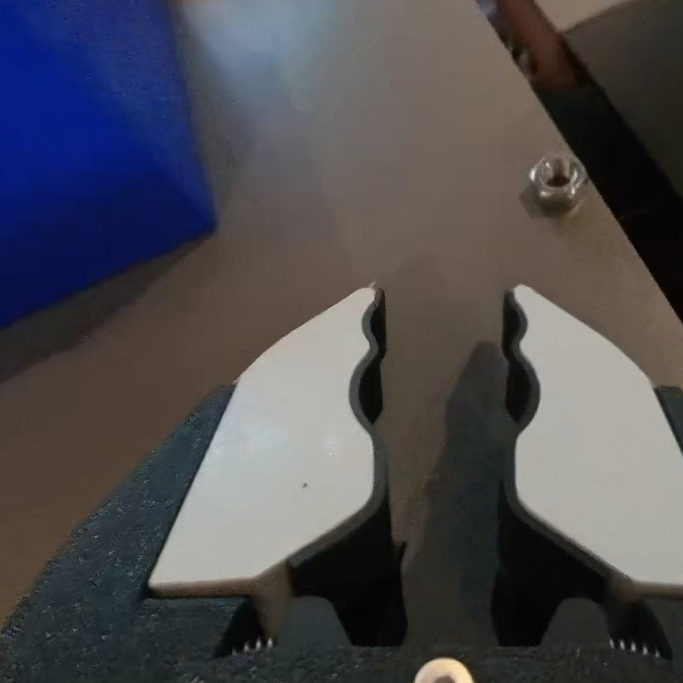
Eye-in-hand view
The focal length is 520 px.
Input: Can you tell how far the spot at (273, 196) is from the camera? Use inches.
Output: Close to 8.4 inches.
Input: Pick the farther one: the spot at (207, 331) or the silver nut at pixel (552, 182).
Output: The more distant is the spot at (207, 331).
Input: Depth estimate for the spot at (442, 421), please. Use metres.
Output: It's about 0.151 metres away.
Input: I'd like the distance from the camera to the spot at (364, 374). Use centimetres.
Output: Somewhere near 9.8 centimetres.
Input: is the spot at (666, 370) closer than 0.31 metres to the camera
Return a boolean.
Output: True
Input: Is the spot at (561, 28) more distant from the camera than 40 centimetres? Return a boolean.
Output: False
